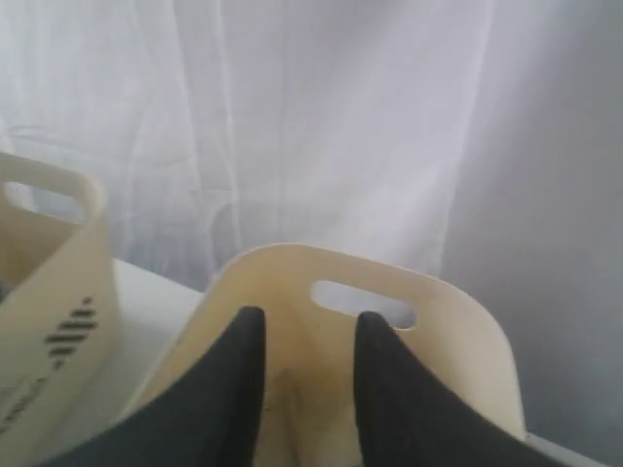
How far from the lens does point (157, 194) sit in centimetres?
54.6

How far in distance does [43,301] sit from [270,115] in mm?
230

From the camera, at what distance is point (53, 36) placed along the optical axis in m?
0.477

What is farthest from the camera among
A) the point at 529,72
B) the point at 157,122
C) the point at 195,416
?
the point at 157,122

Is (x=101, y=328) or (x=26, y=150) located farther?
(x=26, y=150)

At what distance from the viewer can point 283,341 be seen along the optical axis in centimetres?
37.3

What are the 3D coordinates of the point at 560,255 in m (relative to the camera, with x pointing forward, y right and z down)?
(0.391, 0.202, 0.034)

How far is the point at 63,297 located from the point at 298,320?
163mm

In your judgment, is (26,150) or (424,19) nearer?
(424,19)

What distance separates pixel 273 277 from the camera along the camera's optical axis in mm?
329

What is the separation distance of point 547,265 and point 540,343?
92 millimetres

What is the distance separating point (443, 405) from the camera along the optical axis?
77 mm

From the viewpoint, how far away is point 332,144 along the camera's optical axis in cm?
41.6

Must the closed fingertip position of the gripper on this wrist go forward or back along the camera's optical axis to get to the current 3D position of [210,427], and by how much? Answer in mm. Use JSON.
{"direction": "back", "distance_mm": 53}

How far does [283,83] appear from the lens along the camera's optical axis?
404 mm

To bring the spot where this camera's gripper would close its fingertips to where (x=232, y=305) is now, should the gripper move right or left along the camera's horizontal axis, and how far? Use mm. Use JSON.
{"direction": "left", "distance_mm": 50}

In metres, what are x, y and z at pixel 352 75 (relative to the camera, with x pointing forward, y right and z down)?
(0.375, 0.033, -0.108)

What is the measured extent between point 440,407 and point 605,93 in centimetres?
31.7

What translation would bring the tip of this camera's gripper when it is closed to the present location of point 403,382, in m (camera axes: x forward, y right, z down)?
(-0.037, 0.017, -0.003)

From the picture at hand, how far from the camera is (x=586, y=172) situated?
349 millimetres

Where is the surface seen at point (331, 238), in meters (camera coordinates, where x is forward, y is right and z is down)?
(0.471, 0.021, 0.025)

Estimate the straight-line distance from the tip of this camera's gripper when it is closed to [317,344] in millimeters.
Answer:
265

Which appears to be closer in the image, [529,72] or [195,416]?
[195,416]

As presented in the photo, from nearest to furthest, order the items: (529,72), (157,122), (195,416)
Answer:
(195,416) < (529,72) < (157,122)

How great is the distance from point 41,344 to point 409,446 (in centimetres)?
32.2

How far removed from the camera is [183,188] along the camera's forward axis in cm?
52.4

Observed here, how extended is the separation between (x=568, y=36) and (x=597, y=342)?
267mm
